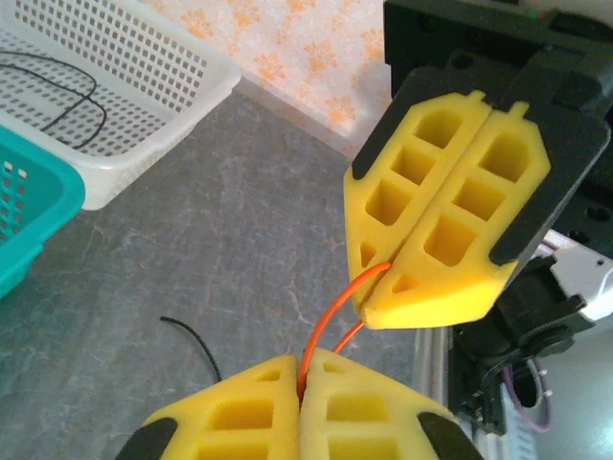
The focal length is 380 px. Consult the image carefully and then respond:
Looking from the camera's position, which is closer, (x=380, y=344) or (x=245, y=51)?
(x=380, y=344)

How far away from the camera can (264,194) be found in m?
0.49

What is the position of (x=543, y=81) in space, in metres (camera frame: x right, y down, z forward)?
(0.059, -0.037, 0.092)

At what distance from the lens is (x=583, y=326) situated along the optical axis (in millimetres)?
354

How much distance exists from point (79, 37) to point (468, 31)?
53.0 centimetres

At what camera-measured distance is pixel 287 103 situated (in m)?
0.68

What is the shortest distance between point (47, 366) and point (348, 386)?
0.956 ft

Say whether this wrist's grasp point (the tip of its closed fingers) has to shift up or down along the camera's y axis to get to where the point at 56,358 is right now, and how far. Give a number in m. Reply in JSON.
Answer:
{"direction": "down", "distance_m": 0.062}

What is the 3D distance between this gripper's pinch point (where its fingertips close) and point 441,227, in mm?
50

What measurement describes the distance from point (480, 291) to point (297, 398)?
52 mm

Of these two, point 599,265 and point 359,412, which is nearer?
point 359,412

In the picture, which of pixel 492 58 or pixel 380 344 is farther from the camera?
pixel 380 344

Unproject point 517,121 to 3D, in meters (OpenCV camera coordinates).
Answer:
(0.053, -0.027, 0.092)

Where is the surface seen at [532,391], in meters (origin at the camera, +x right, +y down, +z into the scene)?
(0.289, 0.201, 0.468)

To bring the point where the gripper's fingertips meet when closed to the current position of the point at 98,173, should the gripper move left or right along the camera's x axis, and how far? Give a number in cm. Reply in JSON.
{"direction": "left", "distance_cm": 15.5}

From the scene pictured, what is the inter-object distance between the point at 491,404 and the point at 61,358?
16.95 inches

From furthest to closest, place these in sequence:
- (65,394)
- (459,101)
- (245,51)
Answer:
(245,51)
(65,394)
(459,101)

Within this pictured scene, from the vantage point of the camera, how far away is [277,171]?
537mm

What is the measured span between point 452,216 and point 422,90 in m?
0.04

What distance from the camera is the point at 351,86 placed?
0.63 meters

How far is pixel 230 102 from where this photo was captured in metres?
0.60

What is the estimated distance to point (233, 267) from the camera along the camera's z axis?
0.40m

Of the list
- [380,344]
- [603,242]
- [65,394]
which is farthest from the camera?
[380,344]

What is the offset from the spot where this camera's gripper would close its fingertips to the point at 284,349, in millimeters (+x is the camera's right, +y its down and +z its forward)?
(-18, 81, 273)

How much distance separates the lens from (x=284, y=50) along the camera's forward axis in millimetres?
627

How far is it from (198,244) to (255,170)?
15.9cm

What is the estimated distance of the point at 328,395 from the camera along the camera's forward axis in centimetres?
6.9
